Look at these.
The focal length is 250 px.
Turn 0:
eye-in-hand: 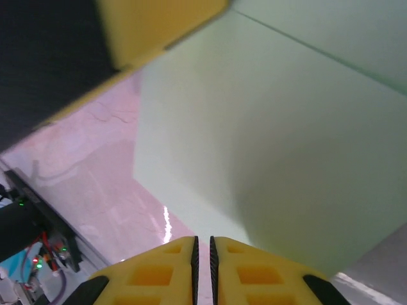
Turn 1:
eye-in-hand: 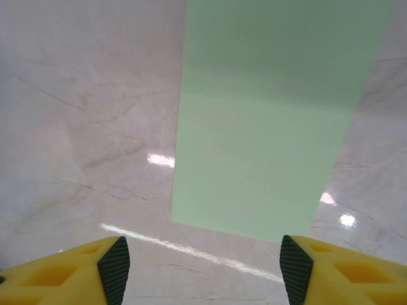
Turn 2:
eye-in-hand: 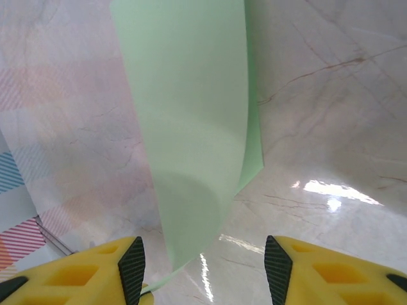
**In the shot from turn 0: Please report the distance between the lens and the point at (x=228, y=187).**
0.099 m.

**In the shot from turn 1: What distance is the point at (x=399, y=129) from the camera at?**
0.139 m.

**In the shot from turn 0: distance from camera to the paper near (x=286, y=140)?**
0.075 m.

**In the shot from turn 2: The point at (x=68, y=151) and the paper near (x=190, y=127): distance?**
0.216 m.

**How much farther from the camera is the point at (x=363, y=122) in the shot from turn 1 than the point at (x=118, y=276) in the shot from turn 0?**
0.080 m.

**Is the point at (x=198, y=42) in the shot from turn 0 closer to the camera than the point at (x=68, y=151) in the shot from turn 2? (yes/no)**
Yes.

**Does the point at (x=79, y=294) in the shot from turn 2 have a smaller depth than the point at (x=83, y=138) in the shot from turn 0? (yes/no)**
Yes.

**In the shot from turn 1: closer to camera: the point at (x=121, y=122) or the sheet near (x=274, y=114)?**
The sheet near (x=274, y=114).

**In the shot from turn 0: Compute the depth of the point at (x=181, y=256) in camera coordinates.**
0.072 m.

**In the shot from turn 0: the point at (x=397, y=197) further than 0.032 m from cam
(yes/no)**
Yes.

